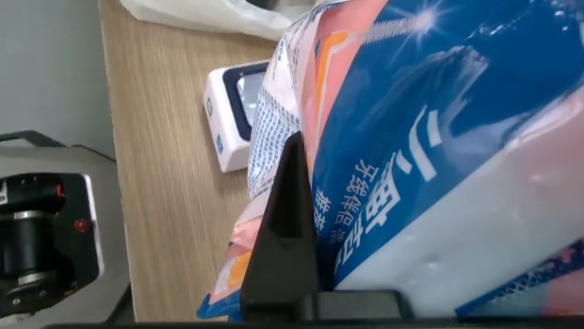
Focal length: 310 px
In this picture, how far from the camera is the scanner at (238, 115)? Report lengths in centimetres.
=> 28.7 cm
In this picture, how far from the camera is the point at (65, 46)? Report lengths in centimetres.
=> 111.3 cm
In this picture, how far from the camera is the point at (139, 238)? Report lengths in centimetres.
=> 27.6 cm
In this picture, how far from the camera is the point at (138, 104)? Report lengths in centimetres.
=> 32.6 cm
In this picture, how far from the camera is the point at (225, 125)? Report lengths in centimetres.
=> 28.7 cm
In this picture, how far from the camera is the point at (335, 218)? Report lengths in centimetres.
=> 7.3 cm
